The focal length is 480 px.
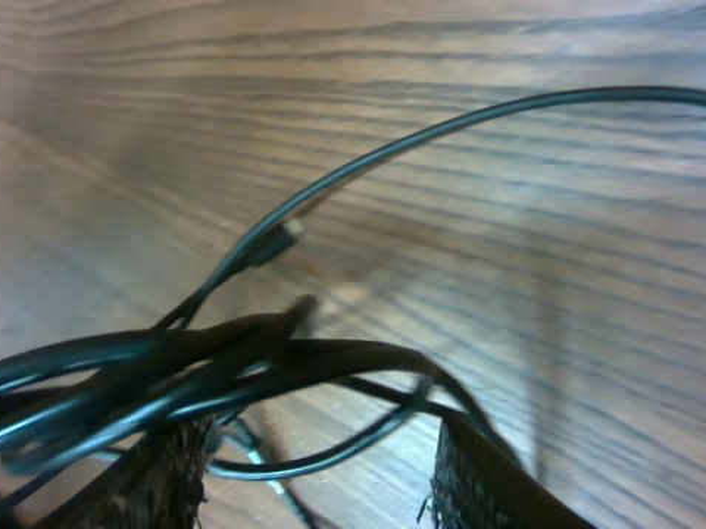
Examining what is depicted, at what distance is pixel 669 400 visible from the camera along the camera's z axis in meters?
0.161

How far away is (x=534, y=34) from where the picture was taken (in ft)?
0.520

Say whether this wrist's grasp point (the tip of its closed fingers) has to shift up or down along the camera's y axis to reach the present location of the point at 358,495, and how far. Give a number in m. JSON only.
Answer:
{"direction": "down", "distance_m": 0.078}

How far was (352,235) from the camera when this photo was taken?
0.205 meters

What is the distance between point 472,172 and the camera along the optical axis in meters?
0.176

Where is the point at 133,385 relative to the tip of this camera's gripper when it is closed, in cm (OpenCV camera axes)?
(-3.6, -1.2, -0.7)

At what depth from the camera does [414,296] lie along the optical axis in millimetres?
197

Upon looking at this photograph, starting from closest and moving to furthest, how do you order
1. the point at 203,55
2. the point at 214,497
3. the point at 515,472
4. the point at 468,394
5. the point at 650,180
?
the point at 515,472, the point at 650,180, the point at 468,394, the point at 203,55, the point at 214,497

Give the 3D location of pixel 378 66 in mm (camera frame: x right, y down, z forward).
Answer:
(10, -77, 185)

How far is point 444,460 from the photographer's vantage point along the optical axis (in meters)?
0.089

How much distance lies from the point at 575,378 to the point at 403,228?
8.3 centimetres

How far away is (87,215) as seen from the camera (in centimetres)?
29.0

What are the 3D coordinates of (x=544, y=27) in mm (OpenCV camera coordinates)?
(62, -77, 157)

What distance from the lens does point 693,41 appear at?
0.462ft

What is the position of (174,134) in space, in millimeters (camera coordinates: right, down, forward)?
(-93, -68, 242)

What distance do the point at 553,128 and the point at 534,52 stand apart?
2.6 centimetres

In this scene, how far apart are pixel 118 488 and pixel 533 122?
0.158 m

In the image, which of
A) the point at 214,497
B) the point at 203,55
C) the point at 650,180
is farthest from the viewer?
the point at 214,497

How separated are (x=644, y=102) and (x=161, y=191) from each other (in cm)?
22.1

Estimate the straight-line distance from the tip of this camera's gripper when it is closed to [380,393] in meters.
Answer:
0.122

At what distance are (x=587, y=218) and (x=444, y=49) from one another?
0.077 meters

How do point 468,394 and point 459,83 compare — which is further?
point 468,394

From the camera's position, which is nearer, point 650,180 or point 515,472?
point 515,472

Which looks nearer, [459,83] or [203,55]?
[459,83]

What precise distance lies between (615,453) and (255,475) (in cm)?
18.0

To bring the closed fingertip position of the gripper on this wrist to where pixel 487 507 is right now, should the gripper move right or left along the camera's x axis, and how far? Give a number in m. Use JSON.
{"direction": "right", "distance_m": 0.025}

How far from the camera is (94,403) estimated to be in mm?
84
